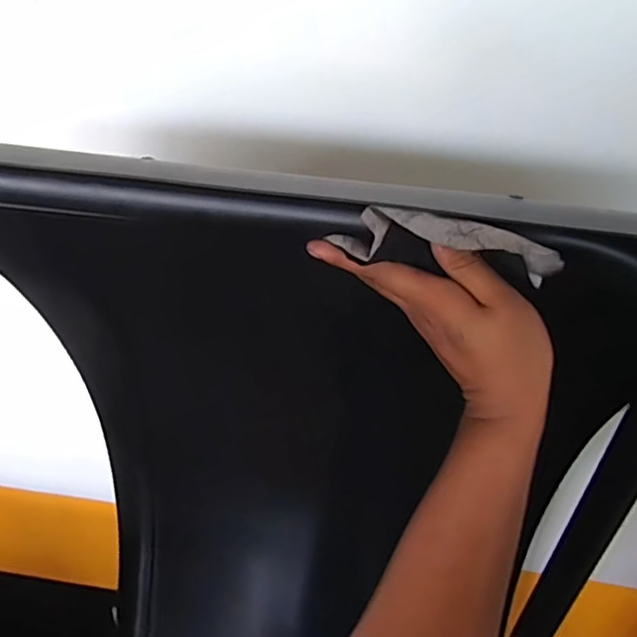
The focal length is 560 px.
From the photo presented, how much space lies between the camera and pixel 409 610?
31.5 centimetres

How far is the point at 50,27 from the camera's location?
0.885 meters

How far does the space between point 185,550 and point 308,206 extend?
0.768m

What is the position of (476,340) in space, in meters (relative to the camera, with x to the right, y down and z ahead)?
(0.092, 0.013, 0.327)

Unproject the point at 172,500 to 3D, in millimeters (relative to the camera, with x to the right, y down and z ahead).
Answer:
(-239, 297, 914)

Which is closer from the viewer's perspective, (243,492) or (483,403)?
(483,403)

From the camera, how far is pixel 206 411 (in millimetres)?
905

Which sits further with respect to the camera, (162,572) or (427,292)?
(162,572)

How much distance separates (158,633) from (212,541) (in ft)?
0.526

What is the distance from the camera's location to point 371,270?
354mm

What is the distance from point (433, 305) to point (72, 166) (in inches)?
9.27

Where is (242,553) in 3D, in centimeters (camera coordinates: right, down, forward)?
(-12.9, 40.1, 95.4)

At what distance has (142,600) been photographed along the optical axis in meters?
0.901

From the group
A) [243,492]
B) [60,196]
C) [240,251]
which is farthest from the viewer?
[243,492]

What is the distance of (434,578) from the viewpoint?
316 mm

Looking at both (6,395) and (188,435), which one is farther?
(6,395)

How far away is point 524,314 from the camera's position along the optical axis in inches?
12.84

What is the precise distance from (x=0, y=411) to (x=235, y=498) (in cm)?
67.1

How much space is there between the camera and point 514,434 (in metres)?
0.336

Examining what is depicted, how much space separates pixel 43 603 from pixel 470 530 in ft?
4.700

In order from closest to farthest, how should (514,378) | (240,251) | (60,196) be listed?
(514,378), (60,196), (240,251)

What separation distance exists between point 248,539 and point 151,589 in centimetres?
17.0

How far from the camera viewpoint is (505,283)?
33.2cm
